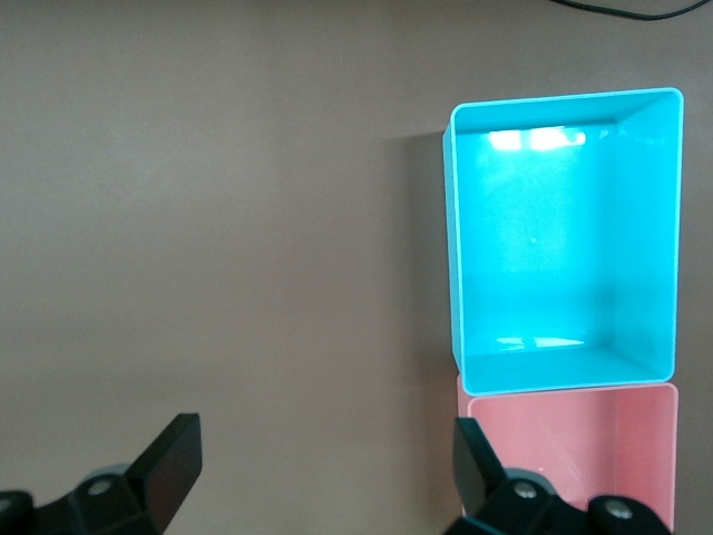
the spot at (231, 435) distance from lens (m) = 0.606
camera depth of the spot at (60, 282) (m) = 0.574
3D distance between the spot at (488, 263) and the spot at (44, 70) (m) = 0.616
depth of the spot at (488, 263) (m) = 0.571
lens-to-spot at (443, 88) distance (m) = 0.535
